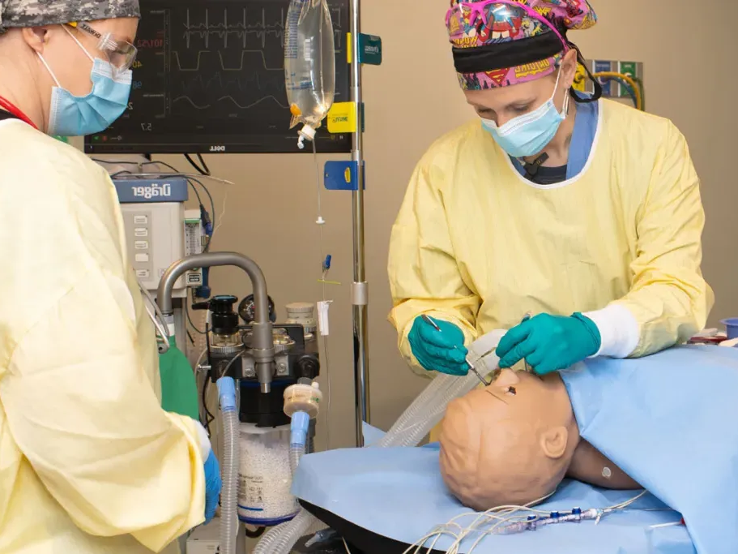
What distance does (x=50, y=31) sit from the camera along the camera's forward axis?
43.4 inches

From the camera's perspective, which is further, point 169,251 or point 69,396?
point 169,251

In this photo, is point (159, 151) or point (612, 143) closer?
point (612, 143)

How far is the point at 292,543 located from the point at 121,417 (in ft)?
2.14

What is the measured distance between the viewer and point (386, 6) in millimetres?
3179

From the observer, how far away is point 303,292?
324 centimetres

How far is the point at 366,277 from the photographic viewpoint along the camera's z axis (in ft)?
10.8

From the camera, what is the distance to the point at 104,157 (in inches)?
106

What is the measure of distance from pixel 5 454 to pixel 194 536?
1.13 m

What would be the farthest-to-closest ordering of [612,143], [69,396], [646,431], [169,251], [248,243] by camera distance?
[248,243] > [169,251] > [612,143] > [646,431] > [69,396]

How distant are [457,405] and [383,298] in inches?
72.5

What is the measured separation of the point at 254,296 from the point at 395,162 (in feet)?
5.26

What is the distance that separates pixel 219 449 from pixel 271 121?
107 cm

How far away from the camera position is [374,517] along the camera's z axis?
52.6 inches

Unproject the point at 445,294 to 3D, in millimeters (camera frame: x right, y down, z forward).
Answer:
(170, 38, 1734)

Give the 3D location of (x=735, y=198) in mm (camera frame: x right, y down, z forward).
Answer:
(1710, -367, 3641)

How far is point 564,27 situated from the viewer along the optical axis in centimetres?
162

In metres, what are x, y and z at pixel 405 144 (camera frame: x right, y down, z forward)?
(0.15, -0.54, 3.25)

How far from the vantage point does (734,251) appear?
367cm

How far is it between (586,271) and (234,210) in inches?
72.0

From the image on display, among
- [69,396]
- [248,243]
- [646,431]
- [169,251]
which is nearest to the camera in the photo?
[69,396]

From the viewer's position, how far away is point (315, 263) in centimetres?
323

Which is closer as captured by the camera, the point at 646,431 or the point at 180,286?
the point at 646,431
